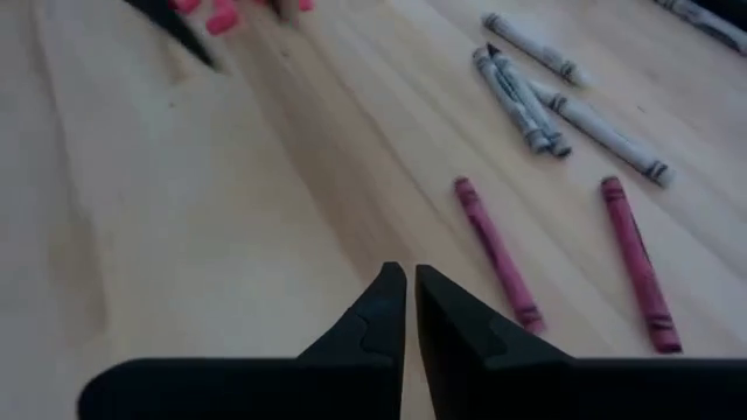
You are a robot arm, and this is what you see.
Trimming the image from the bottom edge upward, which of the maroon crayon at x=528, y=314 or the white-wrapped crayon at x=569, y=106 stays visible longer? the white-wrapped crayon
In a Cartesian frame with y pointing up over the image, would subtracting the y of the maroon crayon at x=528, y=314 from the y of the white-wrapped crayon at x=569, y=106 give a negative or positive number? positive
